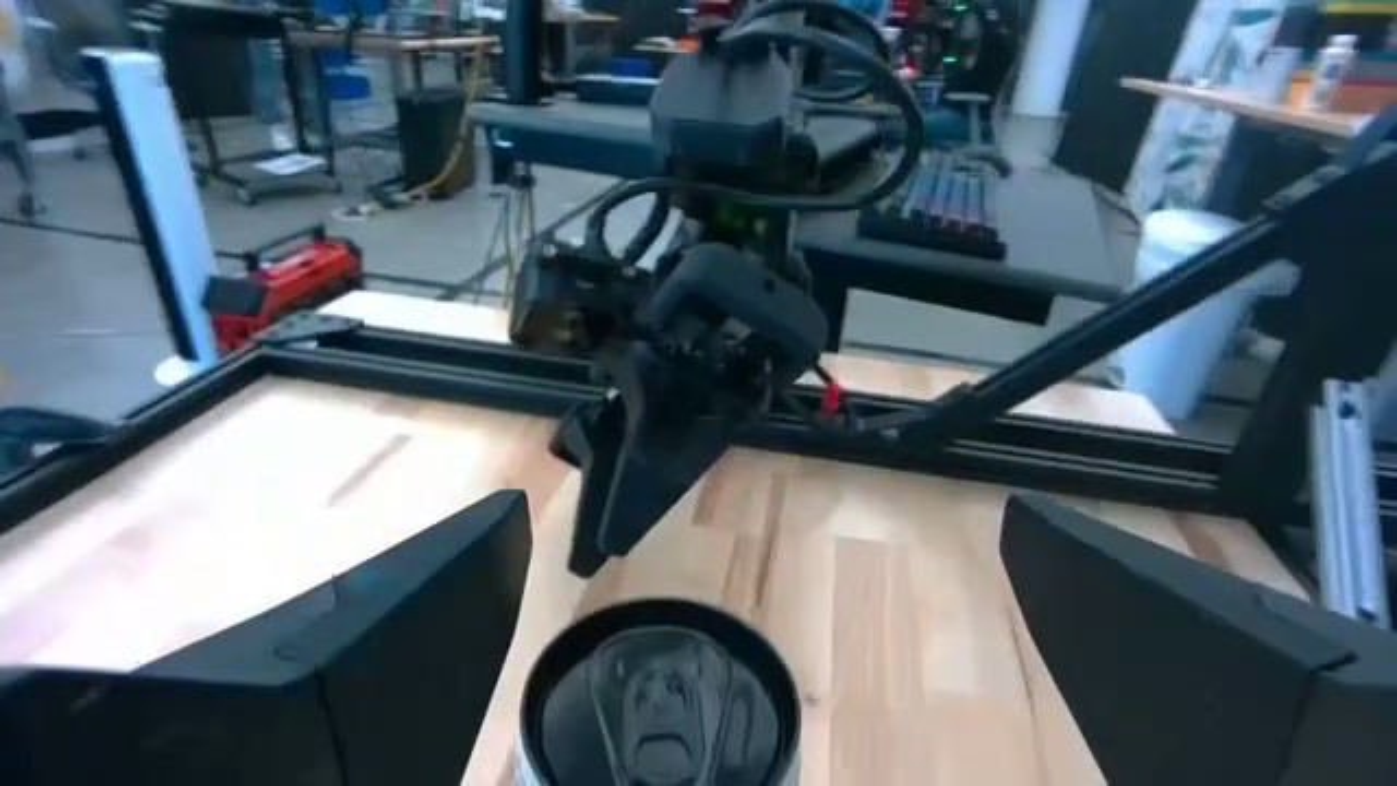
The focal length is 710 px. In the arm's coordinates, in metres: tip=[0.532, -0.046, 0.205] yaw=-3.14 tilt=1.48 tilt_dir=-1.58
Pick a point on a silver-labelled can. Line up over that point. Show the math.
Silver-labelled can: pixel (662, 699)
Spot straight below the gripper: (733, 754)
Offset right in the image ≈ -0.014 m
Offset up in the image ≈ 0.010 m
Image right, in the arm's axes = (cos(yaw), sin(yaw)) = (cos(-3.14), sin(-3.14)) = (-1.000, -0.002)
Image up, in the arm's axes = (-sin(yaw), cos(yaw)) = (0.002, -1.000)
Move = offset right × image right + offset up × image up = -0.014 × (-1.000, -0.002) + 0.010 × (0.002, -1.000) = (0.014, -0.010) m
Target = tip + move = (0.532, -0.046) + (0.014, -0.010) = (0.546, -0.056) m
Distance to move = √(0.014² + (-0.010)²) = 0.017 m
Already lined up (within 0.02 m)? 0.017 < 0.02, so yes
